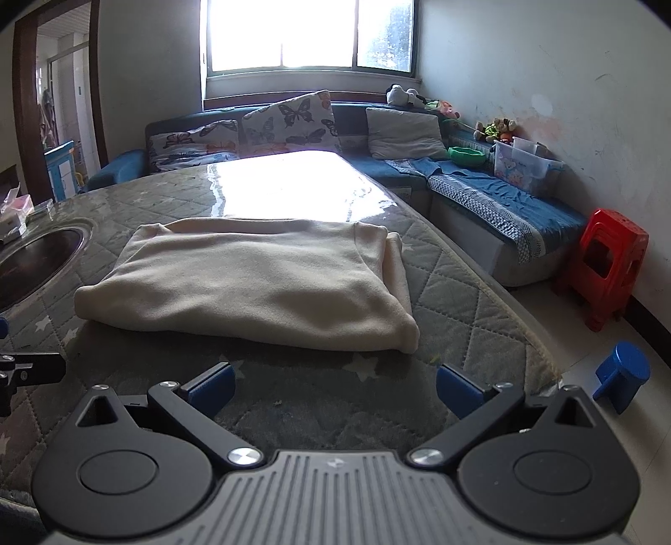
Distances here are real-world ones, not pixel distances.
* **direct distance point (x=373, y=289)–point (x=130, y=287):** 20 cm
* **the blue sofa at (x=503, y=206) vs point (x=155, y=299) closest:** point (x=155, y=299)
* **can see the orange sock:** no
